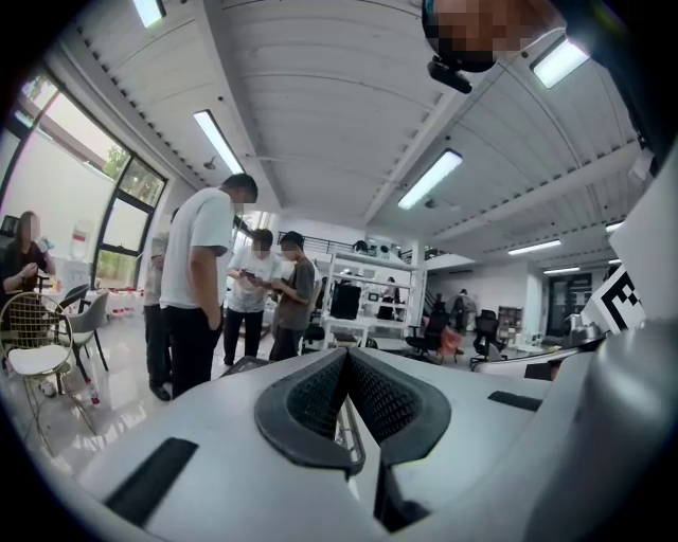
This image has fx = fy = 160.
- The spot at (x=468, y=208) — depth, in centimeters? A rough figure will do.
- Looks like 229 cm.
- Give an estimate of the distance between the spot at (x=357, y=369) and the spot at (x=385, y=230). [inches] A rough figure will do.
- Approximately 147 in.
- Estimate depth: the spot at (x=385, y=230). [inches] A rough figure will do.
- It's 140 in away.
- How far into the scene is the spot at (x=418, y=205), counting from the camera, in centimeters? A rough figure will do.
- It's 263 cm away.
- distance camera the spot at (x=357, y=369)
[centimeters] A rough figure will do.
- 10 cm.
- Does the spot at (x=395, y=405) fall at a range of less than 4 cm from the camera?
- Nope.
